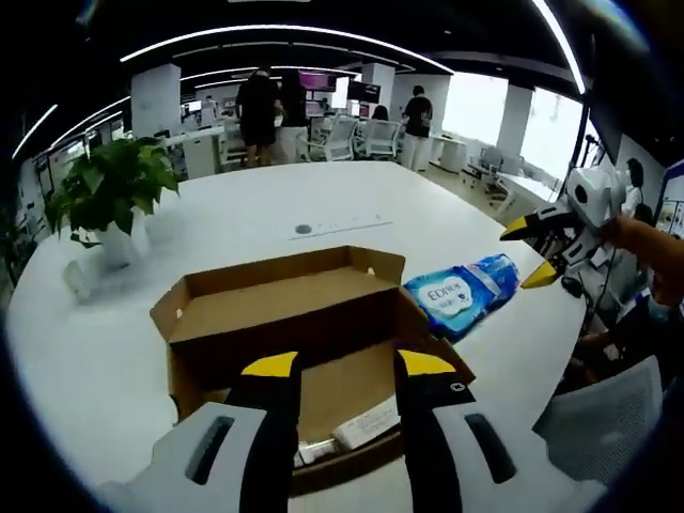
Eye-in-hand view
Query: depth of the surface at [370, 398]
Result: From the viewpoint of this photo, the surface at [370, 398] is 0.240 m away.
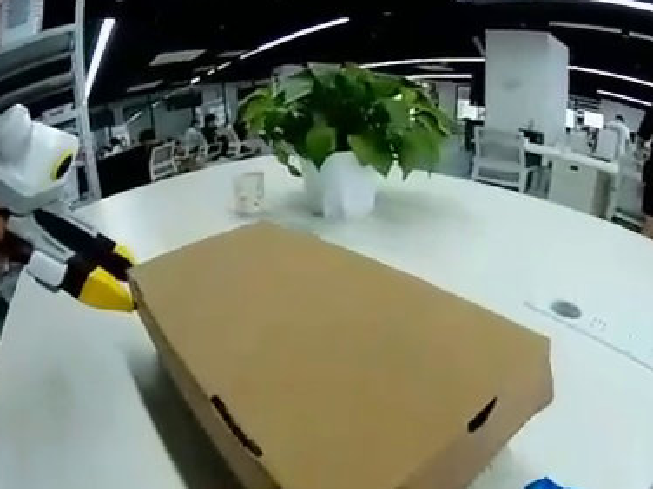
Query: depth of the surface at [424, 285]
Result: From the viewpoint of this photo, the surface at [424, 285] is 0.219 m away.
